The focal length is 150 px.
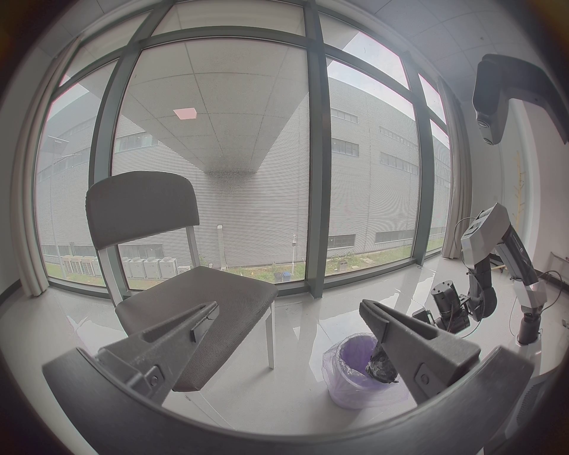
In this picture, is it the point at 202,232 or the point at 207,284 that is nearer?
the point at 207,284

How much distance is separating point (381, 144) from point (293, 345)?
1.588m

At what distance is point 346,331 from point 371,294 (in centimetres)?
44.9

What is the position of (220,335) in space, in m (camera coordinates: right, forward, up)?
(-0.128, 0.251, -0.214)

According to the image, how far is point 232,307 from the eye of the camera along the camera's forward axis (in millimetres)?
340

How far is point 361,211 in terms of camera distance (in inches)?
45.45

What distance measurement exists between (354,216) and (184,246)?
48.85 inches

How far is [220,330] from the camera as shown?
10.37 inches

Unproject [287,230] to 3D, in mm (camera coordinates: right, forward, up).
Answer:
(13, 1028, -21)

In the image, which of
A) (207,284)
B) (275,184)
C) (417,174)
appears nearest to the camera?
(207,284)

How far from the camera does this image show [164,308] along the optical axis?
29.3cm

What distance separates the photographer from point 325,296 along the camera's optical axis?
1.053 meters

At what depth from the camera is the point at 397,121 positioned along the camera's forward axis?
1085 mm

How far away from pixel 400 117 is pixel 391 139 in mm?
336

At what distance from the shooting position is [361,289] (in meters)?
1.105

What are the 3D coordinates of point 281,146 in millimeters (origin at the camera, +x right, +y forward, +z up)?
(-23, 907, 521)

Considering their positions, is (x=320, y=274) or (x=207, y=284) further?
(x=320, y=274)

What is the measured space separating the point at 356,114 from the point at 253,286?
4.505ft

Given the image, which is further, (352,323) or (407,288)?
(407,288)

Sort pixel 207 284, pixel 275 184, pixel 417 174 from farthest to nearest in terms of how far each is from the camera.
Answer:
pixel 417 174 → pixel 275 184 → pixel 207 284

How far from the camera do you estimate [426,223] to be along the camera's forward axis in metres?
1.275

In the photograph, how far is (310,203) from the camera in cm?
99.7

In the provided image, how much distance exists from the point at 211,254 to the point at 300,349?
0.765 m
